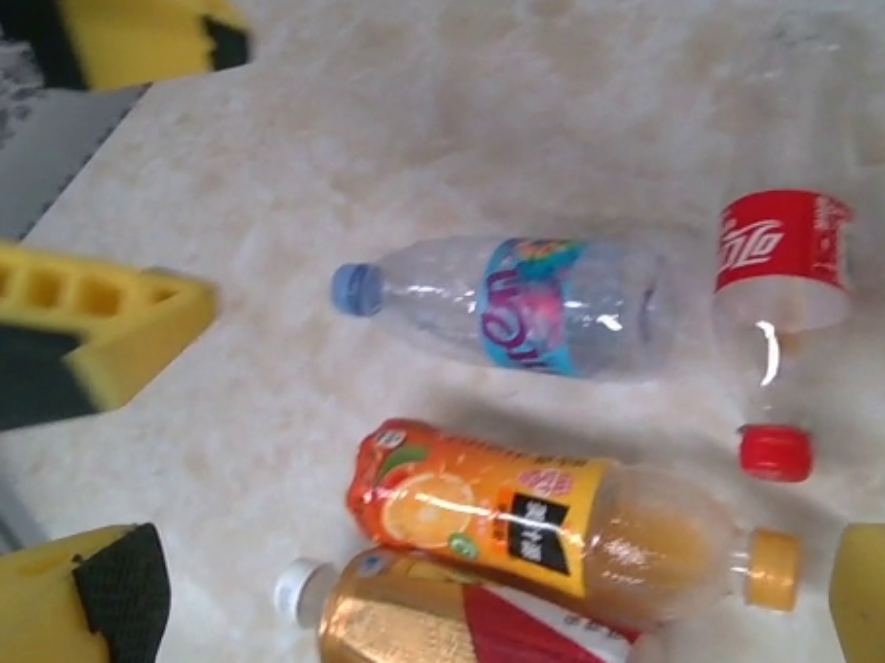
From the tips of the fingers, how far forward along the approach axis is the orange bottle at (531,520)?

~18.0 centimetres

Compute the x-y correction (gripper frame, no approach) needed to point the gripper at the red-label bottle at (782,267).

12.7 centimetres right / 7.1 centimetres down

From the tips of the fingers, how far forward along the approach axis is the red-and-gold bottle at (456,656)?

~14.1 centimetres

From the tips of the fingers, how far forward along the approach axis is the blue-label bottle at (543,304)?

~25.2 centimetres

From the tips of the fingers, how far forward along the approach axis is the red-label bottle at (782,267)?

~23.4 centimetres

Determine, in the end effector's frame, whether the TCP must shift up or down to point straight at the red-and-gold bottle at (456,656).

down

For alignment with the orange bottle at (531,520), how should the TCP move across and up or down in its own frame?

1.6 centimetres right / 16.5 centimetres down

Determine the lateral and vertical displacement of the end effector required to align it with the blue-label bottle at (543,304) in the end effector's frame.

2.4 centimetres right / 9.8 centimetres down

